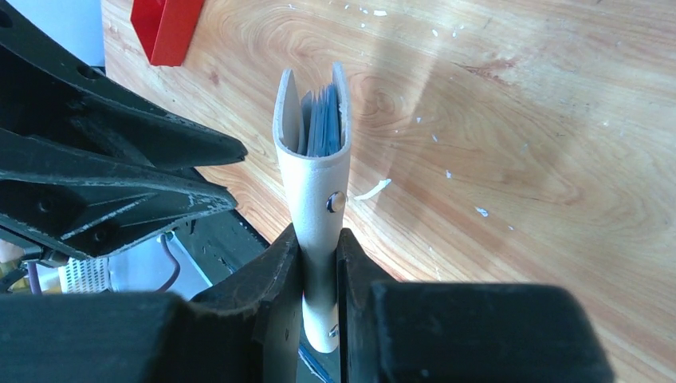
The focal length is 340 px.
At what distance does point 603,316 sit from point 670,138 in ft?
0.26

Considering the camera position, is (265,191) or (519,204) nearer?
(519,204)

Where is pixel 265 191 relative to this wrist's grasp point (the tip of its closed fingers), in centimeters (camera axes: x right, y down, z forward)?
(-5.7, -1.6, 16.3)

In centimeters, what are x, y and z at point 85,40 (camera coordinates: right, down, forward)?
(-41.5, -24.9, 56.5)

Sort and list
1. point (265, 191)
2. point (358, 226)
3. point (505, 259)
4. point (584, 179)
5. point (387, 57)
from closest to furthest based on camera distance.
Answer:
point (584, 179) < point (505, 259) < point (387, 57) < point (358, 226) < point (265, 191)

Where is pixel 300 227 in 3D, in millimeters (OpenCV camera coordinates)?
(-10, 11, 105)

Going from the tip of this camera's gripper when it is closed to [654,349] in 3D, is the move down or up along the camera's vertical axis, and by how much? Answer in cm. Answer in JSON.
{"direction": "down", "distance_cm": 4.8}

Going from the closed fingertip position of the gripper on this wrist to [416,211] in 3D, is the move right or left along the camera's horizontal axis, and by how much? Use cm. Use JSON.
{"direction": "right", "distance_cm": 5.5}

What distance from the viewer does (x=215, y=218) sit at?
38.6cm

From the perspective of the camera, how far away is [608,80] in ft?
0.44

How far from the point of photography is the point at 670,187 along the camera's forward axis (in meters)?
0.13

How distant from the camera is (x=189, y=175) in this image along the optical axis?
200mm

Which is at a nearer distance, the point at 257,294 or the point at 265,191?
the point at 257,294

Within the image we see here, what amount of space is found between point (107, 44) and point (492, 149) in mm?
603

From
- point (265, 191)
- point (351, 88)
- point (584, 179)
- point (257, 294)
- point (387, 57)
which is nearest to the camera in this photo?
point (257, 294)

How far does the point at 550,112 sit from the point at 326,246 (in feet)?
0.38

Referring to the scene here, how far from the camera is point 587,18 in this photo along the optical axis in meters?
0.13

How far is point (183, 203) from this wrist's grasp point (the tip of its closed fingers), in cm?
7.0

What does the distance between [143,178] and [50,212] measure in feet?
0.15

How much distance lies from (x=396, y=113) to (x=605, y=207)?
0.11 metres

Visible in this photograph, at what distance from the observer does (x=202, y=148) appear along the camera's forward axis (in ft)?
0.60

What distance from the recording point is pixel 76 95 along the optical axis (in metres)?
0.15

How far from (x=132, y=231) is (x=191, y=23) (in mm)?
243

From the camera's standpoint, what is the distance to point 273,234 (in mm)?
317

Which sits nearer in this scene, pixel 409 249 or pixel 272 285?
pixel 272 285

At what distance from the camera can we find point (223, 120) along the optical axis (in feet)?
1.11

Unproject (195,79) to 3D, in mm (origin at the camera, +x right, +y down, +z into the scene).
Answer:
(-147, -116, 360)
